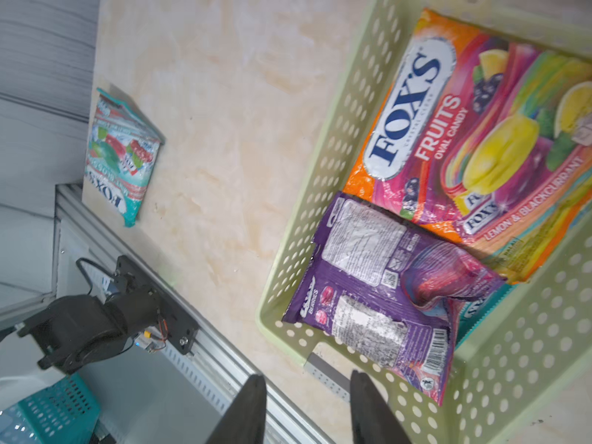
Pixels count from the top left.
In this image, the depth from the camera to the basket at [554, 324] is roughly 18.1cm.
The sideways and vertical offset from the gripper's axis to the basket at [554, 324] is 17.8cm right and 4.6cm down.
